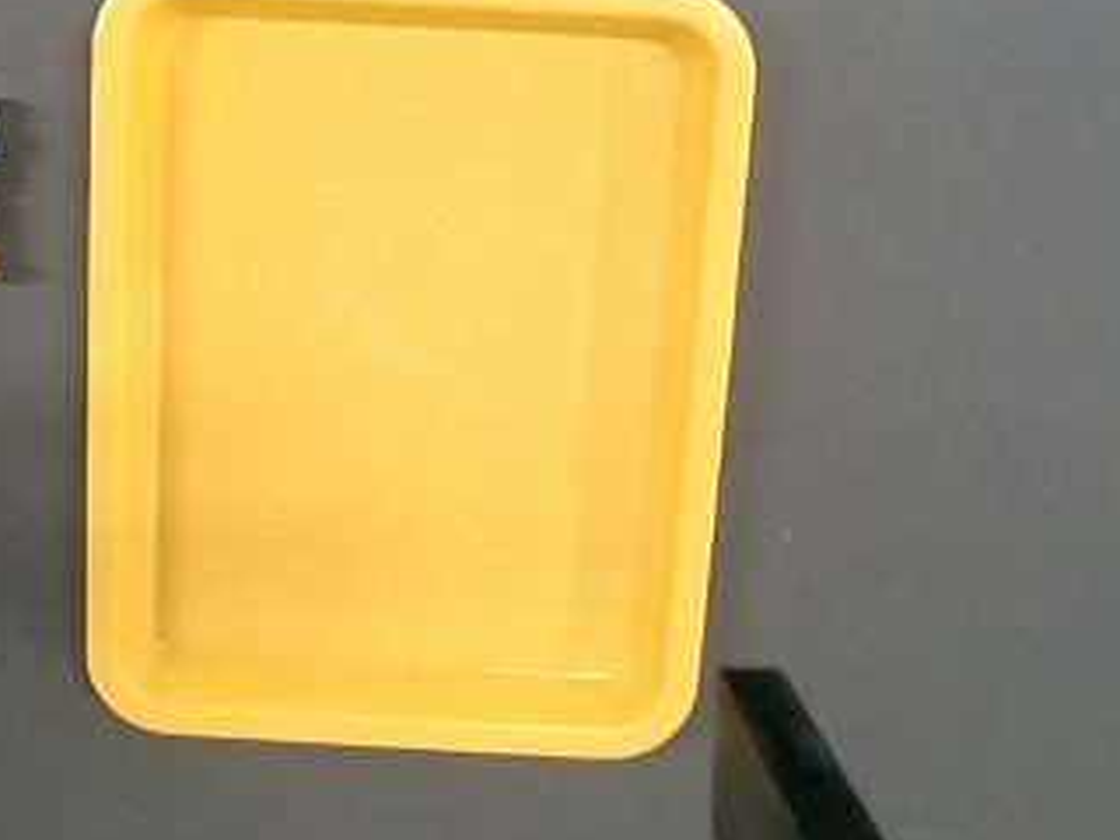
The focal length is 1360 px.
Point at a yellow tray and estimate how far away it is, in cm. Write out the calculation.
Position in the image: (407, 341)
Opposite edges: (87, 342), (730, 375)
Size in pixels = √((730 − 87)² + (375 − 342)²) = 644 px
Physical size ≈ 26.9 cm
Depth = focal length × physical size / size in pixels = 1360 × 26.9 / 644 = 56.8 cm
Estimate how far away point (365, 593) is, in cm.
60.7
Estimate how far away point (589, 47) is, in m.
0.566
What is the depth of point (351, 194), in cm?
57.8
